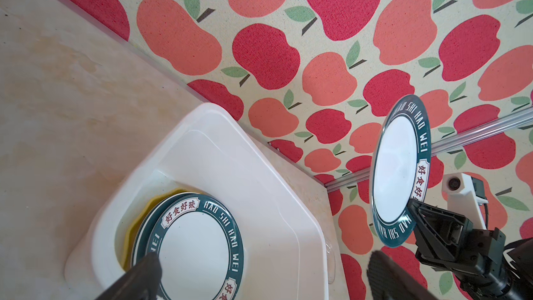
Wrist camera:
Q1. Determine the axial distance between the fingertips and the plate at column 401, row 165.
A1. Approx. 8.2 inches.

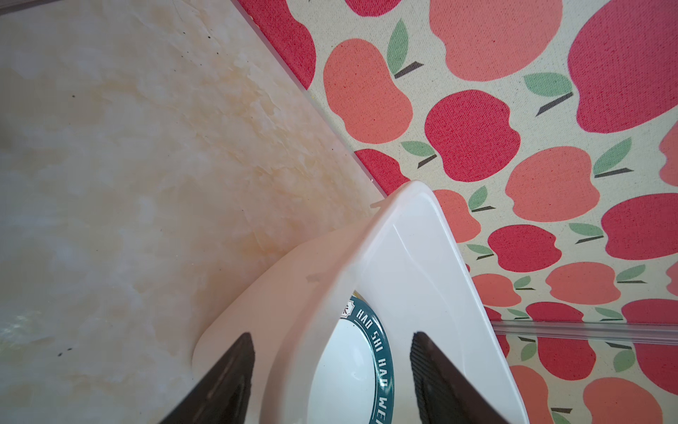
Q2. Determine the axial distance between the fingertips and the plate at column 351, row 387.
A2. Approx. 3.9 inches.

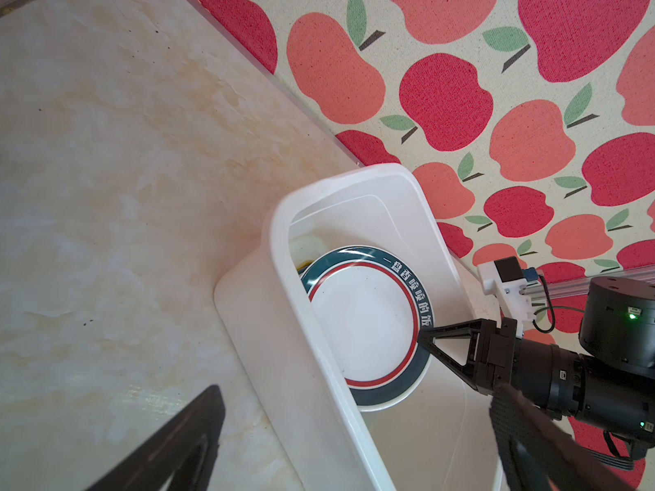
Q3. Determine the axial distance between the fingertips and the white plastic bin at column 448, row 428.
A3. Approx. 5.7 inches.

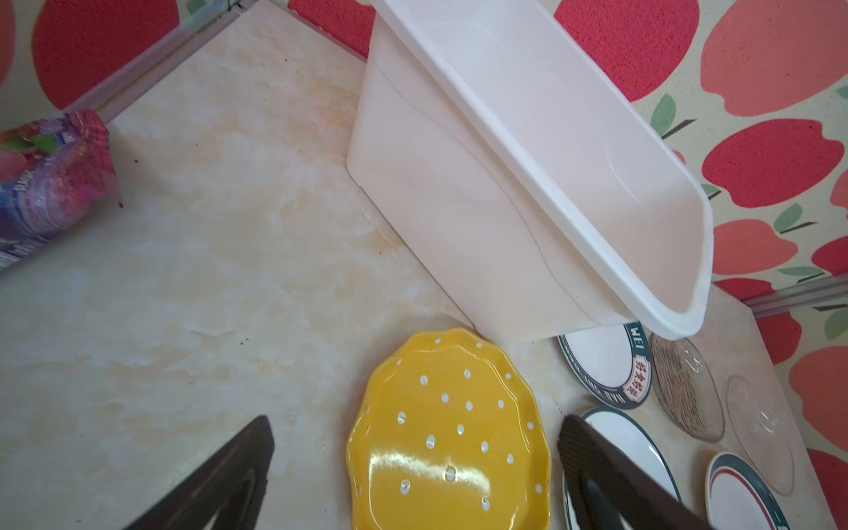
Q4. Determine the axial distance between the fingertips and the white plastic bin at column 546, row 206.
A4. Approx. 4.8 inches.

